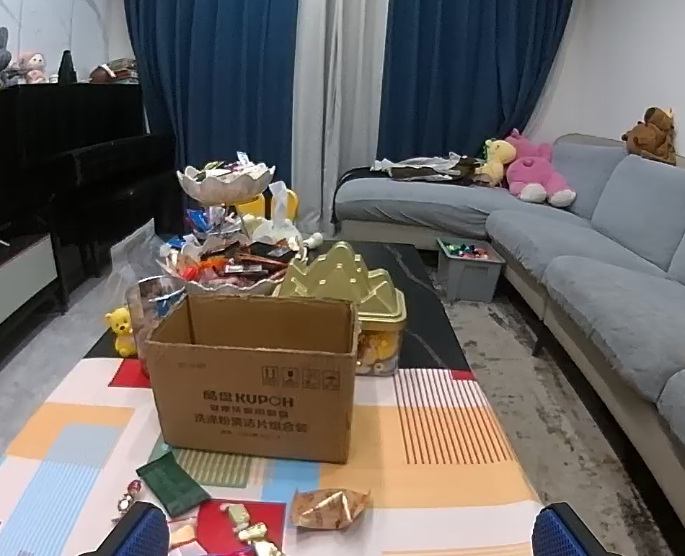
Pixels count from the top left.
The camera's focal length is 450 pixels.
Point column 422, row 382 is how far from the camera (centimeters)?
67.0
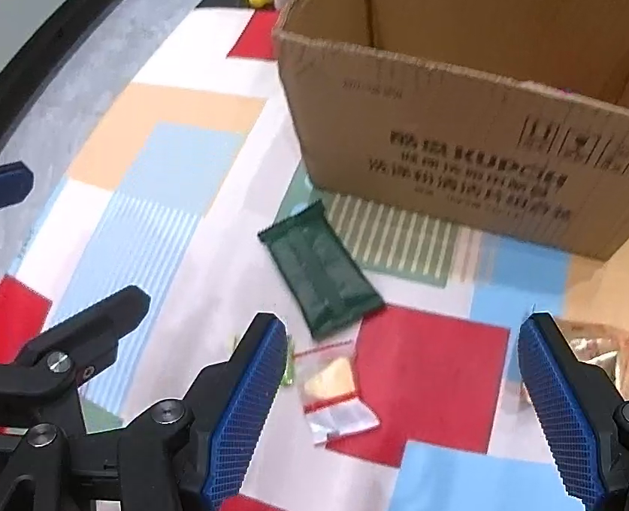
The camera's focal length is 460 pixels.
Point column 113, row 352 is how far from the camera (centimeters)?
13.6
